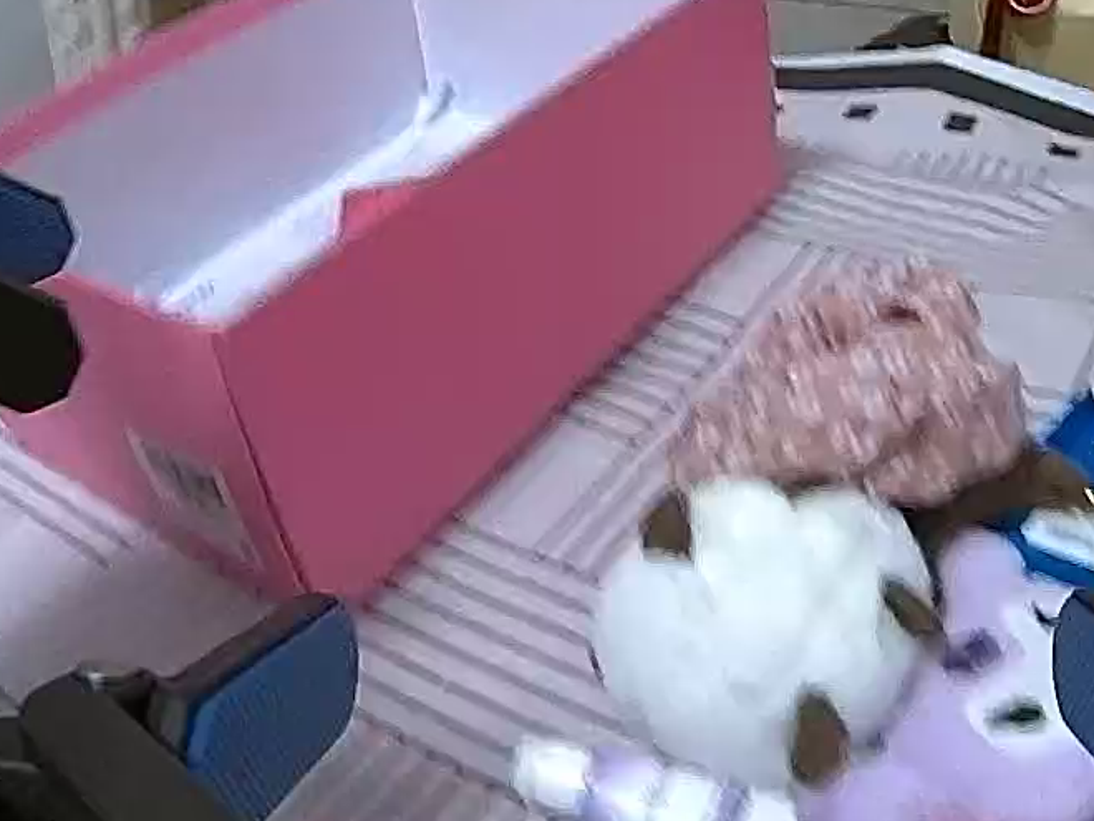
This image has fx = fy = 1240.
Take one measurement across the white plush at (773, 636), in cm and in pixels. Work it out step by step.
Real size ≈ 8.1 cm
Edges: (594, 621), (924, 649)
Size in the image = √((924 - 594)² + (649 - 621)²) = 331 px
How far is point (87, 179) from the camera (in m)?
0.453
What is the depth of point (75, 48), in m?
1.111
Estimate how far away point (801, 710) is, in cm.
26.8
